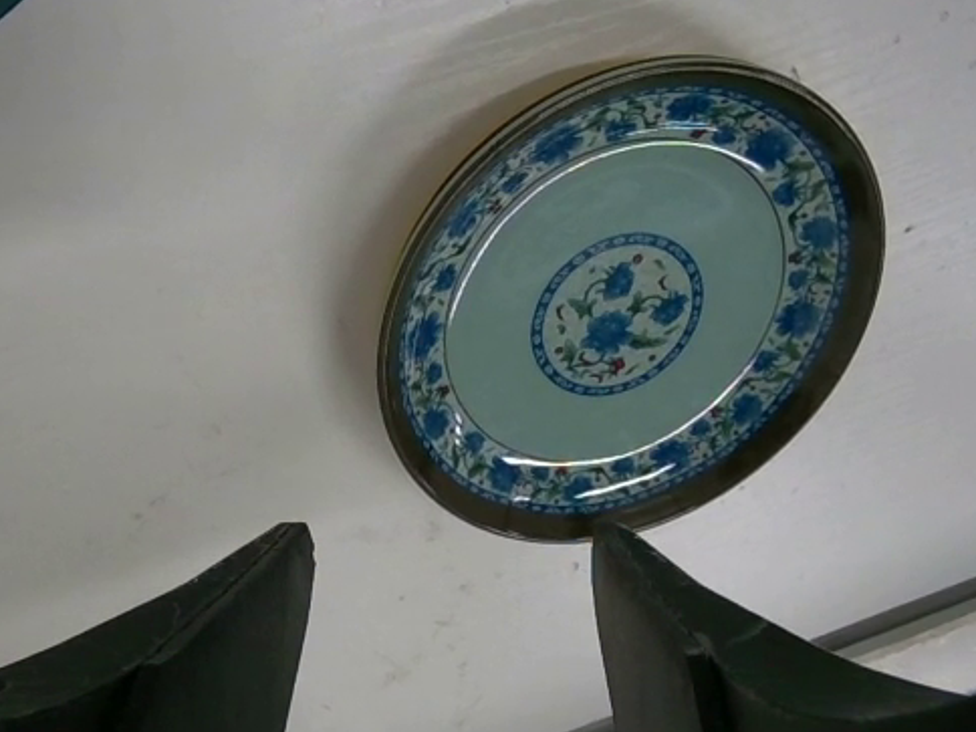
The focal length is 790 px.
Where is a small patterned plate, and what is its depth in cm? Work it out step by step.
Location: (640, 281)
Edge pixels: (433, 495), (825, 103)
Size in the image = sqrt((825 - 433)^2 + (495 - 103)^2) = 554 px
Actual size ≈ 14.6 cm
Depth = focal length * actual size / size in the image = 790 * 14.6 / 554 = 20.8 cm
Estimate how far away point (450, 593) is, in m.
0.300
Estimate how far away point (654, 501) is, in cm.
27.1
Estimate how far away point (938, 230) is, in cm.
25.3
